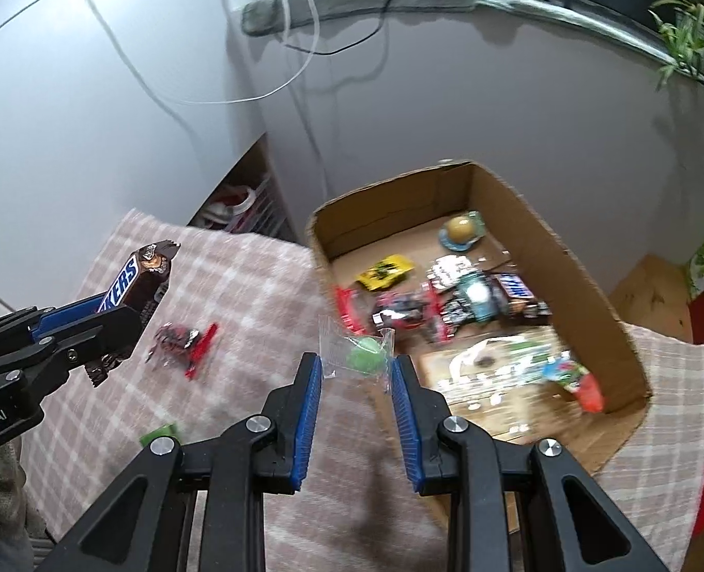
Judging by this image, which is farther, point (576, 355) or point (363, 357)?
point (576, 355)

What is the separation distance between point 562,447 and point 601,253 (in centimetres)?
76.3

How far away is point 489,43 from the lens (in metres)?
0.352

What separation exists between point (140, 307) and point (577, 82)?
60.2cm

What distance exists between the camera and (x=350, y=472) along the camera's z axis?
7.89 inches

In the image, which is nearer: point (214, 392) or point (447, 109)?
point (214, 392)

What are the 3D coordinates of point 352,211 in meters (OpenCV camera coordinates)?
(0.000, -0.063, 0.263)

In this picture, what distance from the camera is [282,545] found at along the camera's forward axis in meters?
0.172

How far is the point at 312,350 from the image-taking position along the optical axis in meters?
0.253

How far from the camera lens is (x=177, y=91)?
41.3cm

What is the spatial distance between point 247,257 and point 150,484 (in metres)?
0.279

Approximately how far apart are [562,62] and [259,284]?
537 mm

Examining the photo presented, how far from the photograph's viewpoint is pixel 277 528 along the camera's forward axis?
0.590 feet

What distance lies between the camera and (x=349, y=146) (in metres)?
0.645

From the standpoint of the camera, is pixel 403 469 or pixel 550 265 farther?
pixel 550 265

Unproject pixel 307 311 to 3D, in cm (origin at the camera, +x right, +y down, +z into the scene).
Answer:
(-3.8, 2.2, 27.2)

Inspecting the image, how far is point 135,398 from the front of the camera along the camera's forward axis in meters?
0.245

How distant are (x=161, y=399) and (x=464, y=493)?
0.925ft

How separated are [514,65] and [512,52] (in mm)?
23

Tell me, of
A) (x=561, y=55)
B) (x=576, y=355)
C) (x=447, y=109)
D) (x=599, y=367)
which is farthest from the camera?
(x=447, y=109)

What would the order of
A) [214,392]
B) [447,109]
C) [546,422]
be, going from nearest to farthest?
[546,422], [214,392], [447,109]

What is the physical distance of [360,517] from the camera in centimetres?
18.2

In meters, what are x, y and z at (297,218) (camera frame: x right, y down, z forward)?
(-0.165, -0.204, 0.943)
